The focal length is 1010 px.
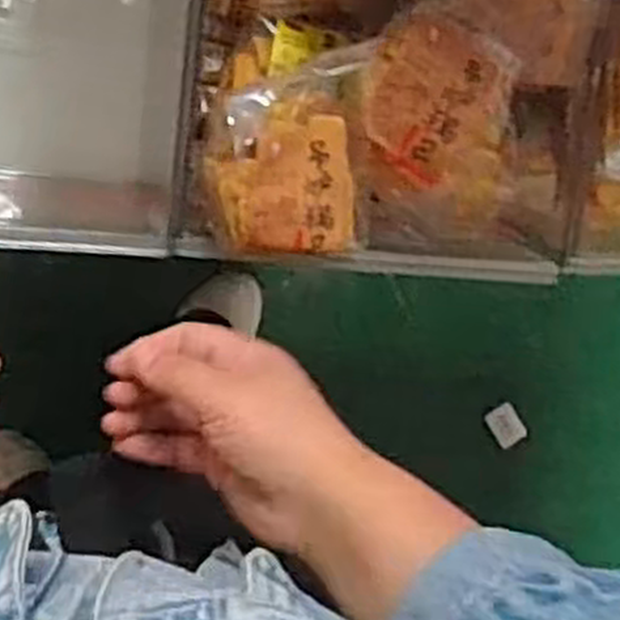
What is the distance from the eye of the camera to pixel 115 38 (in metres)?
0.77

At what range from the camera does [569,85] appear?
639 millimetres

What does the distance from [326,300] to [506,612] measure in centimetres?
118.1

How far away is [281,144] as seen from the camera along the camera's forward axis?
548 mm

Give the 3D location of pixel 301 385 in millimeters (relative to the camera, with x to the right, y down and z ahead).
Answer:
(-6, 34, 496)

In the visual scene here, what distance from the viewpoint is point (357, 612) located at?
45.4 centimetres

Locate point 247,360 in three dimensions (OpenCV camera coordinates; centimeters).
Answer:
(-3.2, 2.4, 50.8)

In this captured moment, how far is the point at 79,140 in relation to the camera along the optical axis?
77.5 cm

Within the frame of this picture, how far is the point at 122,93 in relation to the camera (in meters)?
0.78

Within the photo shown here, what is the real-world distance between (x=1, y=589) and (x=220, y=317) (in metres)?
1.03

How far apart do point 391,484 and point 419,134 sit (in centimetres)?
20.1

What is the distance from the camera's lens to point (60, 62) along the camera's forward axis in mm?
769

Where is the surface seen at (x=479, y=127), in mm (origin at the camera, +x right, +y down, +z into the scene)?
(93, -103, 578)

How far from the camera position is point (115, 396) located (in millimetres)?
506

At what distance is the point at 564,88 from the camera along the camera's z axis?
2.104ft
